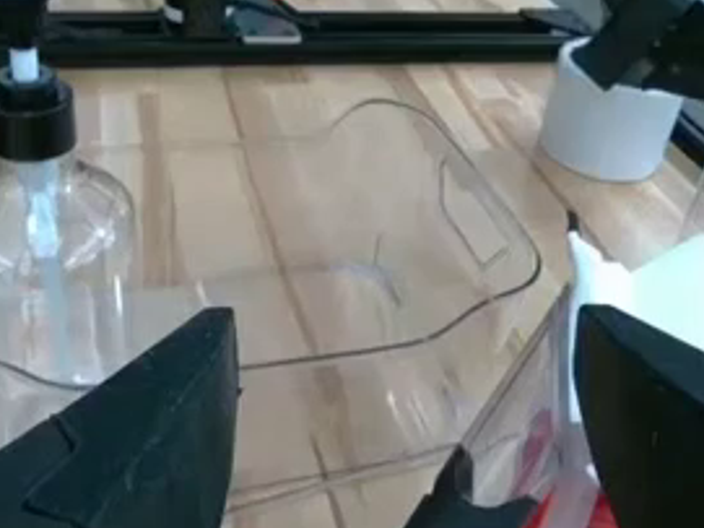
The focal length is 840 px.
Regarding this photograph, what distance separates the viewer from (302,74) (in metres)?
0.716

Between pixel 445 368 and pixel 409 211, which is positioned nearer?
pixel 445 368

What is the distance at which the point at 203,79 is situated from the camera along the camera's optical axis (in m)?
0.687

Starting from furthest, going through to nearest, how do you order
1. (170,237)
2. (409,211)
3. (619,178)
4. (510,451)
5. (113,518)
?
1. (619,178)
2. (409,211)
3. (170,237)
4. (510,451)
5. (113,518)

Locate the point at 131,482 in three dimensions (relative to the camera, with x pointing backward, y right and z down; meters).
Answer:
(-0.068, -0.018, 0.017)

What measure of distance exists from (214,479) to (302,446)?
314 mm

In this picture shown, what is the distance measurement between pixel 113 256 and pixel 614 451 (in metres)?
0.230

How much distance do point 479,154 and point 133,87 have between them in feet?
0.903

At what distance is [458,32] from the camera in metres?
0.792

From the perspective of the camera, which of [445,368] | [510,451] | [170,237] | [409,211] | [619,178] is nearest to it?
[510,451]

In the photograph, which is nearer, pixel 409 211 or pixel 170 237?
pixel 170 237

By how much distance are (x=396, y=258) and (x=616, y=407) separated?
42.0 centimetres

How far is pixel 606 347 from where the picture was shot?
10.8 centimetres

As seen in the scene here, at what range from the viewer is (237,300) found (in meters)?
0.477

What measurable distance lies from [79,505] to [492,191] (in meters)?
0.533

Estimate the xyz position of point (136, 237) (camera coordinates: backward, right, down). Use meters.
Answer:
(-0.509, -0.130, -0.016)

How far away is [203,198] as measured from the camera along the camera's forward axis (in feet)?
1.805

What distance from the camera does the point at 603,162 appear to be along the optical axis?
2.046 ft

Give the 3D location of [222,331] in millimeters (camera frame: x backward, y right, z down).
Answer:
(-101, -15, 8)

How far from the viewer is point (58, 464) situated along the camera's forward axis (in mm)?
68

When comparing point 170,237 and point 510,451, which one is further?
point 170,237

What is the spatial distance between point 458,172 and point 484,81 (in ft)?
0.577

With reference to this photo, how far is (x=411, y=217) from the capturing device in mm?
561
